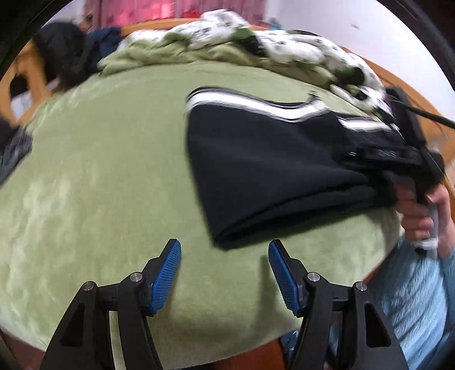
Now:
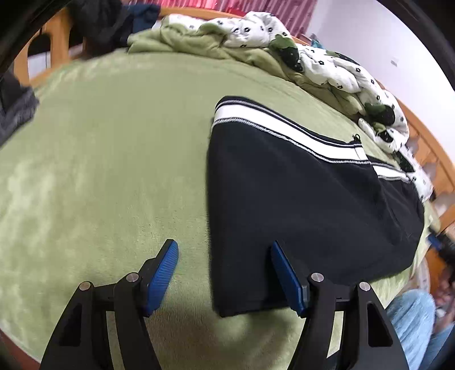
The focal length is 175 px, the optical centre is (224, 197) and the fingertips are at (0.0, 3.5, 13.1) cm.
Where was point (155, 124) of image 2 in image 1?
[143, 130]
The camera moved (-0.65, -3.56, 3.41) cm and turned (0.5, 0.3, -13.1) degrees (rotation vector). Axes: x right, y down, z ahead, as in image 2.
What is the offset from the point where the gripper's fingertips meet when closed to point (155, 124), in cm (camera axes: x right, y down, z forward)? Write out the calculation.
In image 1: (143, 130)
Lens distortion: too large to triangulate
Depth ≈ 20.1 cm
Right of the camera ≈ -8.9 cm
Down from the camera ≈ -9.5 cm
Offset = (right, down, depth) − fingertips = (-8.9, -9.5, 20.1) − (0.0, 3.5, 13.1) = (-8.9, -13.0, 7.0) cm
Between the fingers? no
